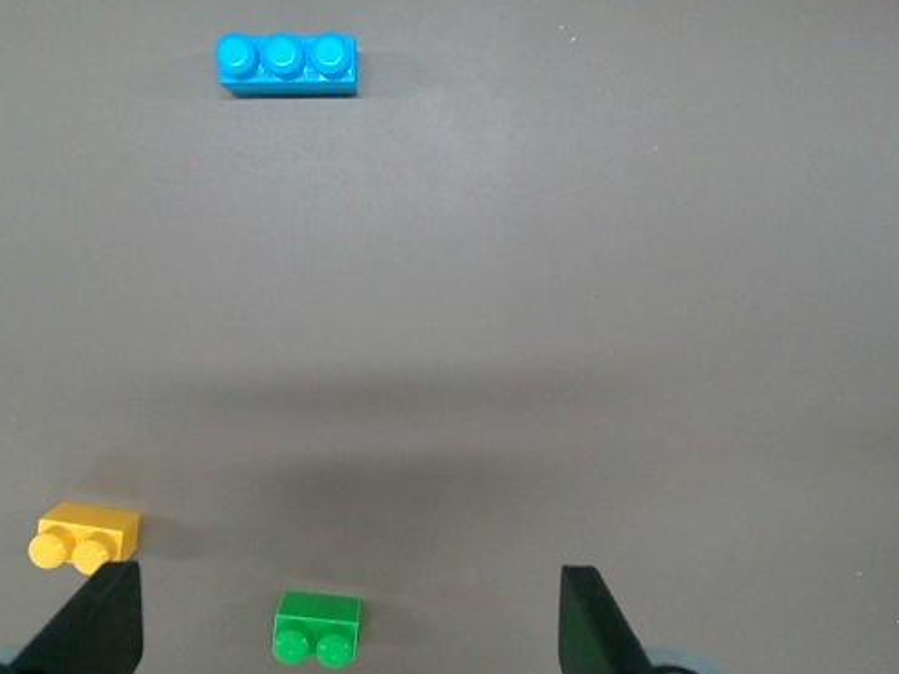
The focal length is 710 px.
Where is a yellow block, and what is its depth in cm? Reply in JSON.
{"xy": [90, 533], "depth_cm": 52.0}
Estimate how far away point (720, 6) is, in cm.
52.1
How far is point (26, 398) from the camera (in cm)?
54.9
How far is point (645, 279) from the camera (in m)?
0.543
